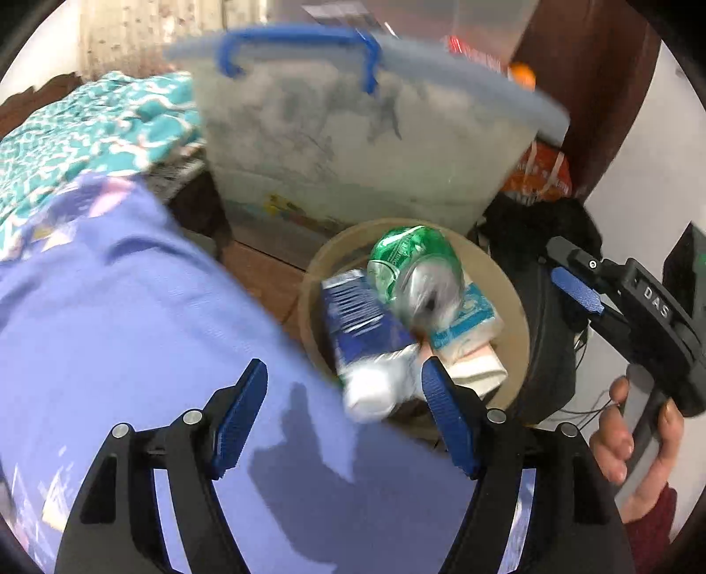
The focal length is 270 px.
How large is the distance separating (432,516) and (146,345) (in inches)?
8.44

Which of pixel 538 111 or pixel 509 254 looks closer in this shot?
pixel 538 111

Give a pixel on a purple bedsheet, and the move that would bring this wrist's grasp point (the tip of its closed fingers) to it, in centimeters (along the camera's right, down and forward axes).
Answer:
(132, 309), offset (-16.3, -2.6, 2.9)

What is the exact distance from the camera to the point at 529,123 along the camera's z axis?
14.9 centimetres

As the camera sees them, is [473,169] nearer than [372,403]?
No

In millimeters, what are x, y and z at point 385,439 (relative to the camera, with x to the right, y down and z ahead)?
(22, 81, 137)

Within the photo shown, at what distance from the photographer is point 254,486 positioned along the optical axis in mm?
116

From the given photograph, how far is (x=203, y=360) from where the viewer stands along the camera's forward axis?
15.1cm

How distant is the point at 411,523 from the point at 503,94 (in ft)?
0.947

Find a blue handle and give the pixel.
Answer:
(316, 33)

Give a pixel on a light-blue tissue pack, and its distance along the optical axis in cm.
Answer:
(468, 322), 20.5 cm

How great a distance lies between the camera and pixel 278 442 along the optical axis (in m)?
0.132

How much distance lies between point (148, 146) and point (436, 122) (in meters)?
0.405

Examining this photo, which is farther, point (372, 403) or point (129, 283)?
point (129, 283)

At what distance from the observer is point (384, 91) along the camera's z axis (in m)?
0.173

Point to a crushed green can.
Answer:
(410, 265)

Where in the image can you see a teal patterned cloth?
[88,128]

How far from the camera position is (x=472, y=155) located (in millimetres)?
198

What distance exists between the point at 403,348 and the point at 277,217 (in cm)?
28.5

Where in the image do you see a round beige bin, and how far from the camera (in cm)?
(511, 304), 23.7 cm

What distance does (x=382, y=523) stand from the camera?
0.365ft

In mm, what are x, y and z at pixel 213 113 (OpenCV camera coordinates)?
(-165, -227, 249)

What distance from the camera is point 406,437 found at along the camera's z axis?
142 millimetres
